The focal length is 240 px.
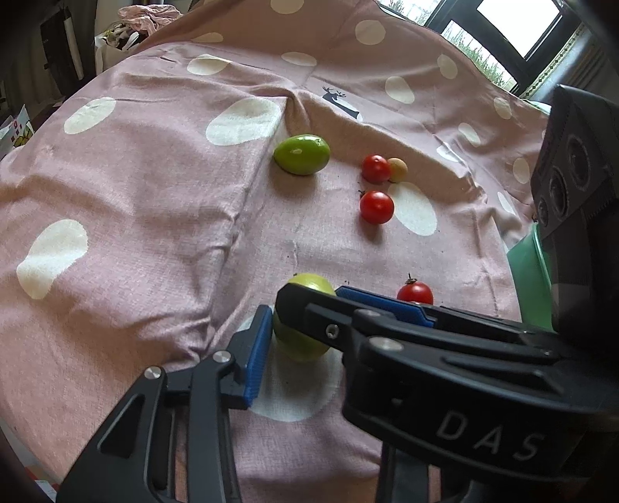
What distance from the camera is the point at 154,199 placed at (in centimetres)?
12.6

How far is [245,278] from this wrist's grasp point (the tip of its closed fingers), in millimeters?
42

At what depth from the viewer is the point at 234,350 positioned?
8.6 centimetres

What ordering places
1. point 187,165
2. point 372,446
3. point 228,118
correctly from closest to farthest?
point 372,446 → point 187,165 → point 228,118

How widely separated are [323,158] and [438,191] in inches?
6.17

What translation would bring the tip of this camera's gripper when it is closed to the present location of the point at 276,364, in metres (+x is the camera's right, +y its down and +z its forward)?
(-0.018, 0.024, -0.014)

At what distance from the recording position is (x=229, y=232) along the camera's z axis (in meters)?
0.112

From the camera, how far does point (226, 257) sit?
0.364ft

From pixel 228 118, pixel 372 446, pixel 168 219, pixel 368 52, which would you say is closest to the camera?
pixel 372 446

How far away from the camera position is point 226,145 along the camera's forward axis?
148 millimetres

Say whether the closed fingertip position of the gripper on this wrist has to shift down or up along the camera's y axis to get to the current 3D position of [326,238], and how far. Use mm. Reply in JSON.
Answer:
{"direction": "up", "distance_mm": 45}

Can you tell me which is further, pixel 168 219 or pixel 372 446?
pixel 168 219

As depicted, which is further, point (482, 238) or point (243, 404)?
point (482, 238)

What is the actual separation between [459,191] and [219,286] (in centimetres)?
28.3

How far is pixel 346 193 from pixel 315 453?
7.38 inches

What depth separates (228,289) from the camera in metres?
0.112

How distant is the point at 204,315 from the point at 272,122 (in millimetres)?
150

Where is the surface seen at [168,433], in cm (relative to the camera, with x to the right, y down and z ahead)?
(-4.6, 5.9, 5.0)

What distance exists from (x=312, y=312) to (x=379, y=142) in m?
0.204

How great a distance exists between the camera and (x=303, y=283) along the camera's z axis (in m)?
0.118

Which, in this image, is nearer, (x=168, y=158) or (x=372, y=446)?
(x=372, y=446)

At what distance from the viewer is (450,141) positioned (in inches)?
13.33

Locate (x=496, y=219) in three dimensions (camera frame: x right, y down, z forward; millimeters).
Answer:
(245, -45, 240)

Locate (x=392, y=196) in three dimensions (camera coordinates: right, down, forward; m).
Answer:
(0.081, -0.056, 0.219)

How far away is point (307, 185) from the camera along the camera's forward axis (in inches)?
7.30

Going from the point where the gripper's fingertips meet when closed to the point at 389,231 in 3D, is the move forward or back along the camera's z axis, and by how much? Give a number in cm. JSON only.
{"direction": "forward", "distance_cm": 6.4}

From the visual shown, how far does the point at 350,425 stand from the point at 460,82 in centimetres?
64.9
